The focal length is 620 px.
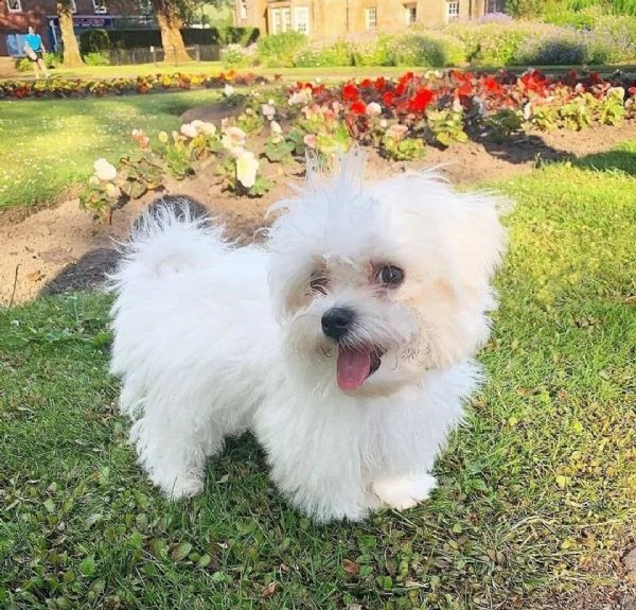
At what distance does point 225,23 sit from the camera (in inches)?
2093

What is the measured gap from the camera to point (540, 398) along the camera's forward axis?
10.4ft

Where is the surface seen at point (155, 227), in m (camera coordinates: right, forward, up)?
(-0.70, 2.69, 0.33)

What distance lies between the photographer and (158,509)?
2604 millimetres

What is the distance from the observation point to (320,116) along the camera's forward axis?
22.6ft

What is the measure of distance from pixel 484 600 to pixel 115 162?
6568mm

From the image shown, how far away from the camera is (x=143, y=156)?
20.0ft

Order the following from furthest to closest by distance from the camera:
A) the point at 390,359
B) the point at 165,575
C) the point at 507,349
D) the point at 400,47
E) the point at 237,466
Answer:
the point at 400,47, the point at 507,349, the point at 237,466, the point at 165,575, the point at 390,359

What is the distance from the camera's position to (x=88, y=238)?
5484mm

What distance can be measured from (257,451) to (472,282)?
1.46m

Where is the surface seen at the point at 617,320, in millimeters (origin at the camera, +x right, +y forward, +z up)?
(1785, 3705, -95)

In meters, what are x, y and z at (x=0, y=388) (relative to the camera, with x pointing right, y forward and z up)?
(-1.75, 3.43, -0.46)

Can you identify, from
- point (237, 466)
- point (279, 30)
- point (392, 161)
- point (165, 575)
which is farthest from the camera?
point (279, 30)

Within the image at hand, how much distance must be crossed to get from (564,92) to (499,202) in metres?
6.95

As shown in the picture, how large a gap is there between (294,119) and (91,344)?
185 inches

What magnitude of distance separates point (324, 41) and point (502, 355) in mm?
26185

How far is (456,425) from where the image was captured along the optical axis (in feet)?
9.03

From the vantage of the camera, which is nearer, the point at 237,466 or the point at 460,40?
the point at 237,466

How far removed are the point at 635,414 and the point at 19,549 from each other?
2805mm

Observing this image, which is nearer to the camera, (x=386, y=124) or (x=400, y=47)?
(x=386, y=124)

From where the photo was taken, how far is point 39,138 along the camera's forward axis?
9156mm

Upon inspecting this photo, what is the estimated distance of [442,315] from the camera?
6.27ft

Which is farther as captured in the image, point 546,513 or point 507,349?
point 507,349
